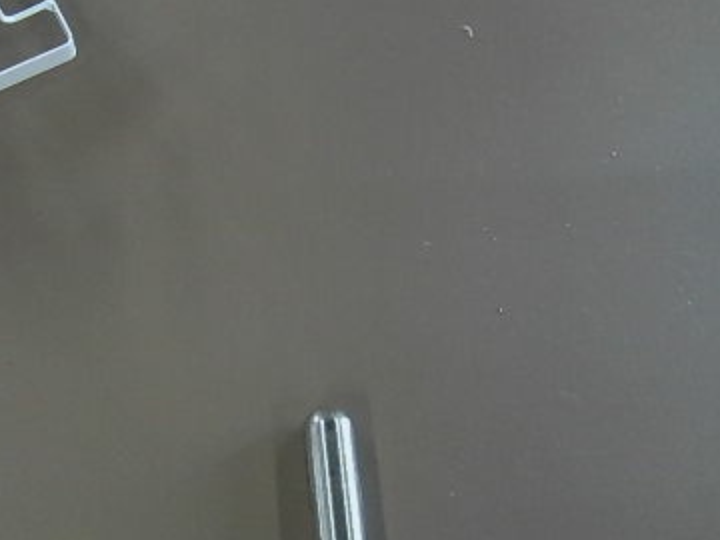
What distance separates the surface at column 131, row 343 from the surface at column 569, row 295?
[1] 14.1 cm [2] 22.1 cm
2
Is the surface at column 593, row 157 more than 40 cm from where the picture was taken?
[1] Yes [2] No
1
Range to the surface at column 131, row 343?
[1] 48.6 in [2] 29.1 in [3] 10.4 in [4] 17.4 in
4
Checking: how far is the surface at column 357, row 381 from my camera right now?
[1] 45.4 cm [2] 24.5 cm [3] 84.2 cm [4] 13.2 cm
1
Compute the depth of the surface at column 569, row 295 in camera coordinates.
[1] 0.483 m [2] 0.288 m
1
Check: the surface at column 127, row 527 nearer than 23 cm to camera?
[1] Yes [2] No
2
